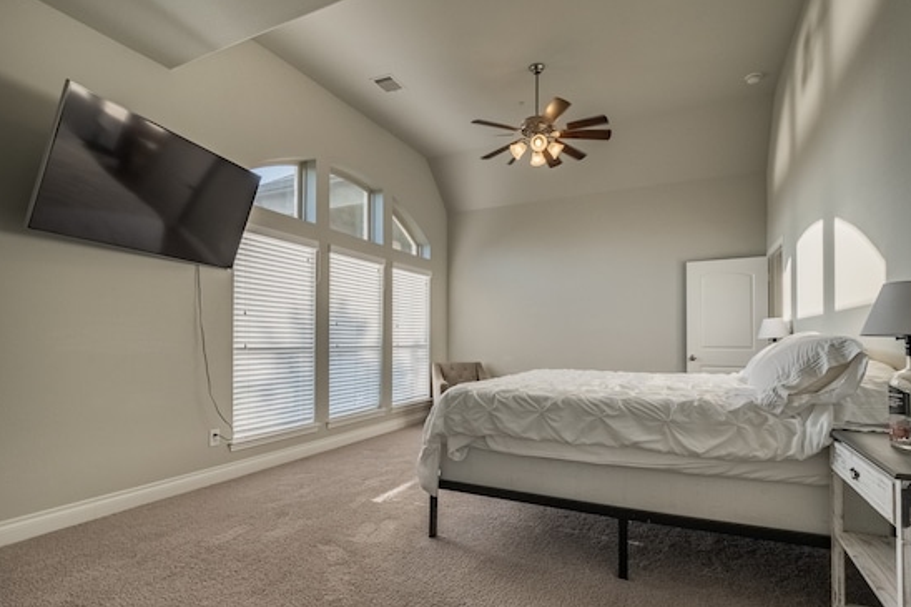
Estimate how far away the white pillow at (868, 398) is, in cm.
184.4
